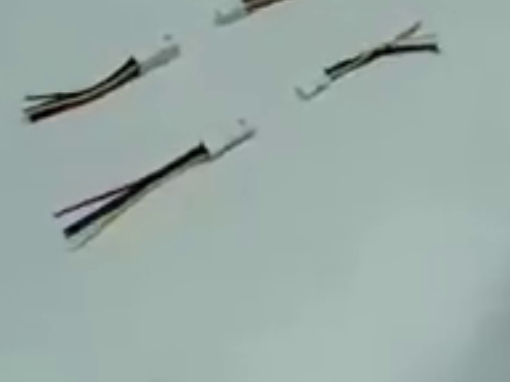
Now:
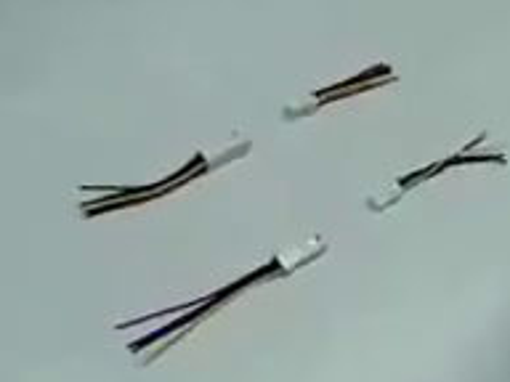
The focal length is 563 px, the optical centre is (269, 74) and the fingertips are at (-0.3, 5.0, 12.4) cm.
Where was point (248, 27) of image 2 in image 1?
out of view
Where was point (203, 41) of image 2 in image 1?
out of view
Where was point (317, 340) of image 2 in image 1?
[242, 216]
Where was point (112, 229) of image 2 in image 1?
[53, 130]
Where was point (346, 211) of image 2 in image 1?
[274, 99]
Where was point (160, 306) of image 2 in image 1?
[94, 193]
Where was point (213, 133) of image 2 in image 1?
[146, 40]
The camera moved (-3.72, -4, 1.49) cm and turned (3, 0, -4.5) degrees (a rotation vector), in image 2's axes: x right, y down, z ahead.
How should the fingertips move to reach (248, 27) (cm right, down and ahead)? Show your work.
In image 1: out of view, so can't triangulate
Depth by eye ≈ 37.4 cm
Right of the camera = (x − centre x) × depth / focal length = (248 − 269) × 37.4 / 563 = -1.4 cm
Down from the camera = (y − centre y) × depth / focal length = (27 − 74) × 37.4 / 563 = -3.1 cm
Offset = (right, down, depth) − fingertips = (-1.4, -3.1, 37.4) − (-0.3, 5.0, 12.4) = (-1.1, -8.1, 25.0) cm
Between the fingers? no
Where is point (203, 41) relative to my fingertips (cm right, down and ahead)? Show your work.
In image 1: out of view, so can't triangulate
Depth by eye ≈ 36.1 cm
Right of the camera = (x − centre x) × depth / focal length = (203 − 269) × 36.1 / 563 = -4.2 cm
Down from the camera = (y − centre y) × depth / focal length = (41 − 74) × 36.1 / 563 = -2.1 cm
Offset = (right, down, depth) − fingertips = (-4.2, -2.1, 36.1) − (-0.3, 5.0, 12.4) = (-3.9, -7.1, 23.7) cm
Between the fingers? no
